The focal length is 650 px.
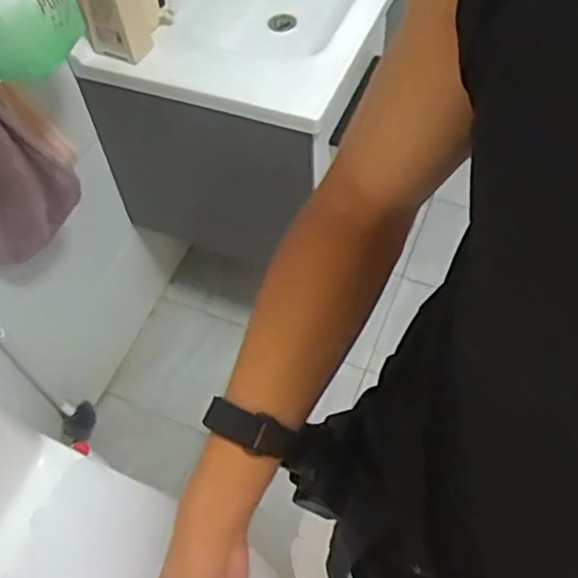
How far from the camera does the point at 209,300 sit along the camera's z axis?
6.025 ft

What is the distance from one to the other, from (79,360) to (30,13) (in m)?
1.016

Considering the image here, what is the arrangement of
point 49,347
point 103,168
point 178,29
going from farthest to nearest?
point 49,347, point 103,168, point 178,29

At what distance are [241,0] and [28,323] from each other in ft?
2.836

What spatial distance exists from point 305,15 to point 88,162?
0.622 metres

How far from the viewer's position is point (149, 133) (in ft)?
4.380

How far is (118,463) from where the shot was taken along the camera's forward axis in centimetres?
159.8

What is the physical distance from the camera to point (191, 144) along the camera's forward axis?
1.355 metres

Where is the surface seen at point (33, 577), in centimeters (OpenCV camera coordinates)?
(-42.0, 47.2, 106.4)

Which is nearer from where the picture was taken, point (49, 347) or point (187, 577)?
point (187, 577)

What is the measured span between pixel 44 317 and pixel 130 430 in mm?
361

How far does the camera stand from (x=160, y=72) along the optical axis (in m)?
1.079

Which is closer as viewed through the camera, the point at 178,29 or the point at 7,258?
the point at 7,258

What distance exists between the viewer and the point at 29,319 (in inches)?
57.69

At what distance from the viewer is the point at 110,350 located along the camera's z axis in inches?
66.93

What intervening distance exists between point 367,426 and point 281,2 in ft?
4.113

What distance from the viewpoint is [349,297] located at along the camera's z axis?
0.446 meters

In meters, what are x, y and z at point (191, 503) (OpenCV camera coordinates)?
(-0.065, 0.141, 0.432)

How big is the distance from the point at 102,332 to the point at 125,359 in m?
0.113

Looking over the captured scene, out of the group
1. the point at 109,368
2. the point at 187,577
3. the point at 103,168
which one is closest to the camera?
the point at 187,577

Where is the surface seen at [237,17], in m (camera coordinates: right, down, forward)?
(-0.110, -0.577, 1.345)

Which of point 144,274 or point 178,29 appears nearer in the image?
point 178,29

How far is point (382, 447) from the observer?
1.421 feet
